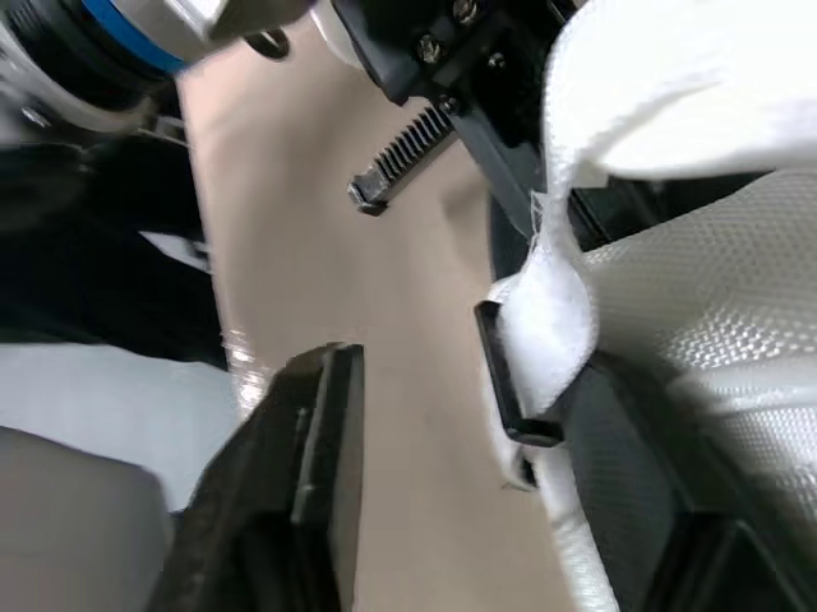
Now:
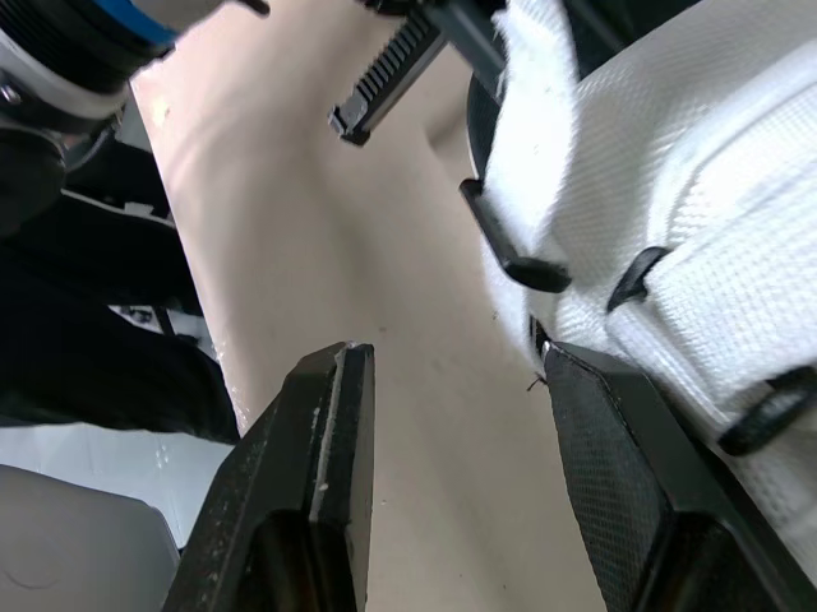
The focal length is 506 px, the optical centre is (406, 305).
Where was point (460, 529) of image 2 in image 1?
[395, 591]
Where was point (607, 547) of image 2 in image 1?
on the gripper
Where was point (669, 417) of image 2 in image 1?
on the gripper
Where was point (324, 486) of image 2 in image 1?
on the gripper
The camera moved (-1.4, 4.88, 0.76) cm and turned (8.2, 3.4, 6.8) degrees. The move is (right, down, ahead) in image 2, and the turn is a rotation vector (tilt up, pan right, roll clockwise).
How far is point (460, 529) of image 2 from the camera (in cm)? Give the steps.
Same point in image 1: (395, 591)
Lens distortion: small
Corrected for the turn = (395, 591) rotated by (-8.2, -3.4, -6.8) degrees = (404, 697)
Shift in y = 697 - 529 = 168 px
Pixels from centre = 697 - 305 = 392 px
Depth = (focal length · move down - pixels from centre · move ahead) / shift = (506 · 4.88 - 392 · 0.76) / 168 = (2469.28 - 297.92) / 168 = 2171.36 / 168 = 12.9 cm
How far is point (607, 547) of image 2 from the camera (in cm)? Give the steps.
Same point in image 1: it moves with the camera, so can't triangulate
Depth by eye ≈ 7.0 cm
